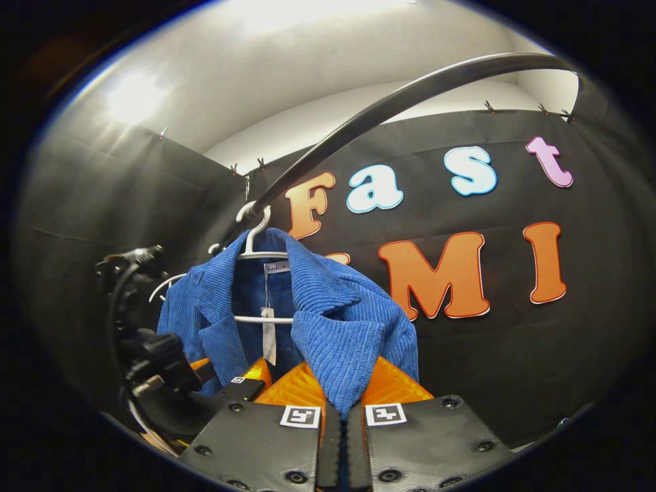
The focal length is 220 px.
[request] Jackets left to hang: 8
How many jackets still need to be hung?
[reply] There are 8 jackets left to hang.
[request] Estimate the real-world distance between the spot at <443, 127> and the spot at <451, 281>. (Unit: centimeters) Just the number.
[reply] 81.6
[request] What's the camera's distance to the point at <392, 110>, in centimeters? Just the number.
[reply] 13.0
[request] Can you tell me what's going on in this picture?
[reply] A gripper with orange fingers is at a blue corduroy jacket on a white hanger, in front of a black backdrop with colorful letters.
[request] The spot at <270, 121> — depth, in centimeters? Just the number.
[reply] 229.6
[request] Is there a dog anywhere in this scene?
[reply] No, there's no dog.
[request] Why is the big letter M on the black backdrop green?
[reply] The big M isn't green; it's orange.
